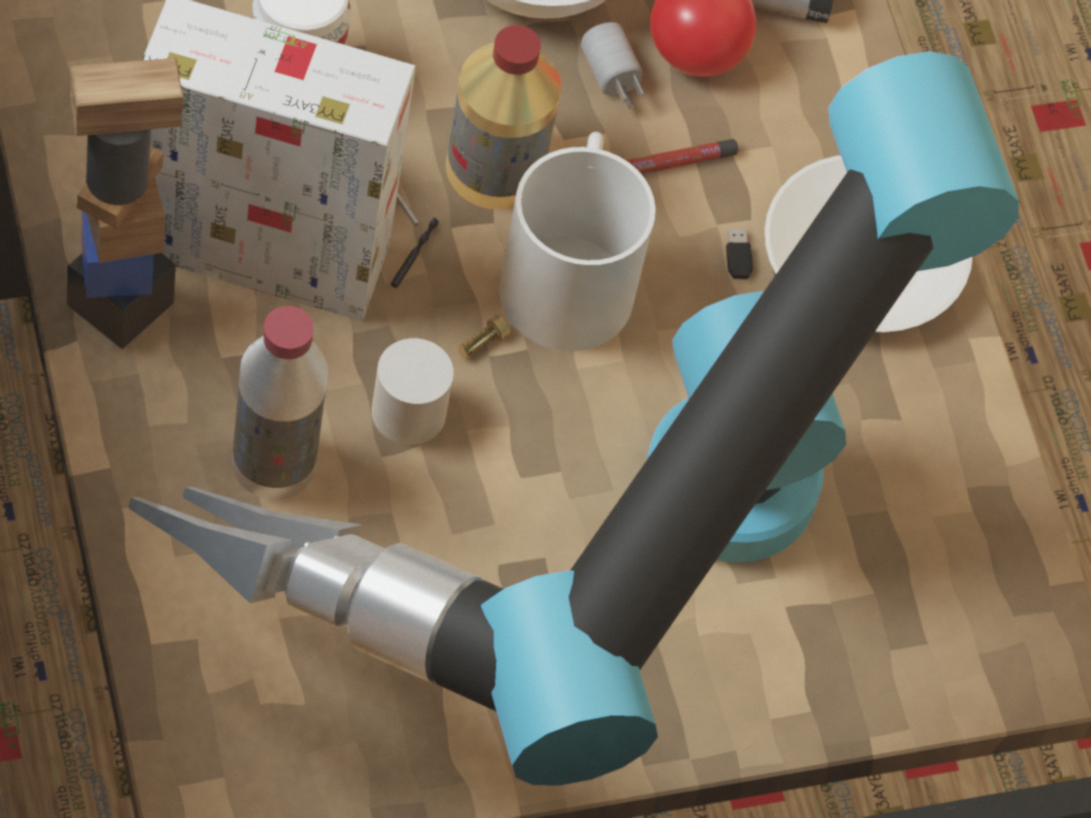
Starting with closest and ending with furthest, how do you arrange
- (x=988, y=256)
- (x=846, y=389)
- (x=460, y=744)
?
(x=460, y=744), (x=846, y=389), (x=988, y=256)

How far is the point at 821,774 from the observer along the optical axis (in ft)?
8.35

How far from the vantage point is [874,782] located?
334.4 cm

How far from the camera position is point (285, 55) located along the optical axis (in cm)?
250.7

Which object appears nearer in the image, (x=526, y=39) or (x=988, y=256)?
(x=526, y=39)

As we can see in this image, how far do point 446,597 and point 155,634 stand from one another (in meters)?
0.28

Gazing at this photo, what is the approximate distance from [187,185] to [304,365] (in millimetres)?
176

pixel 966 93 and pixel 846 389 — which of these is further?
pixel 846 389

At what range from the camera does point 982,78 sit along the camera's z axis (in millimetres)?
3718

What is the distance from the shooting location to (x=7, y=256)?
3.43 metres

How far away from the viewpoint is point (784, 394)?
90.42 inches

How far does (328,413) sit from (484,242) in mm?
170

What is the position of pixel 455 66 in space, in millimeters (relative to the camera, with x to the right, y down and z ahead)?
(-61, -233, 2770)

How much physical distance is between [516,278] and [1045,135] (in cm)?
117.6

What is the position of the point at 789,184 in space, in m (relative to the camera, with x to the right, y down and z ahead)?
(0.163, -0.151, 2.725)

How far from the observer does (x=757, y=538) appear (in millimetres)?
2573

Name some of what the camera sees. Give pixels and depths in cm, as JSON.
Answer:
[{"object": "cylinder", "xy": [118, 165], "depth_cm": 247.1}, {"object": "bottle", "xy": [502, 117], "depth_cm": 262.8}]

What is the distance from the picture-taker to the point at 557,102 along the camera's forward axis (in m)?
2.65
